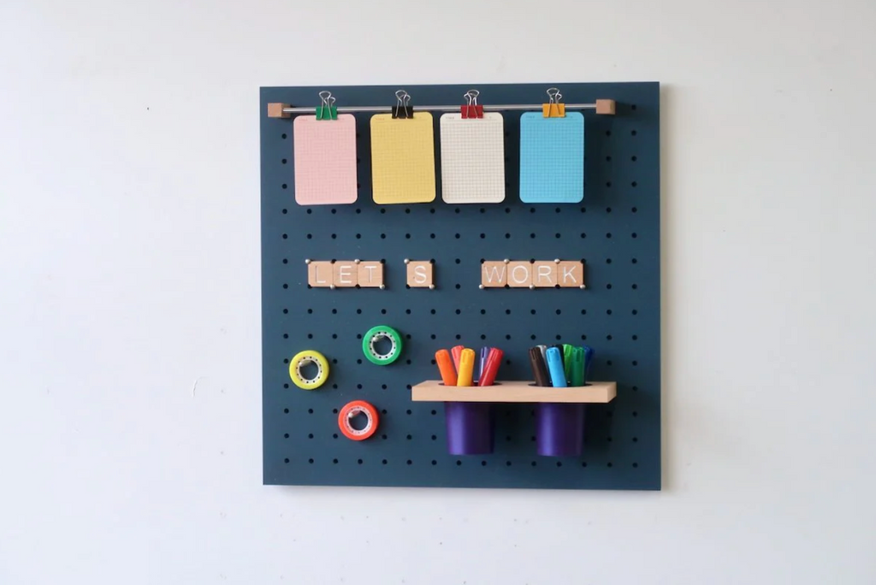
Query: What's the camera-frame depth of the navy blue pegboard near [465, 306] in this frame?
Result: 1.34 meters
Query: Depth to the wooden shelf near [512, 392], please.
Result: 1.24 meters
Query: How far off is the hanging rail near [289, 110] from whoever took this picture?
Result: 1.34 meters
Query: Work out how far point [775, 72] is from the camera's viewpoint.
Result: 1.32 meters
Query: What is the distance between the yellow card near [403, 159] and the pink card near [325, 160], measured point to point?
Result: 0.08 meters
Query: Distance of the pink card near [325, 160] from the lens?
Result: 1.33 meters
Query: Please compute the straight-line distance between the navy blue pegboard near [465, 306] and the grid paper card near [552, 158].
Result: 0.18 meters
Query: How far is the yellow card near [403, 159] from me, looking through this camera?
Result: 1.32 meters
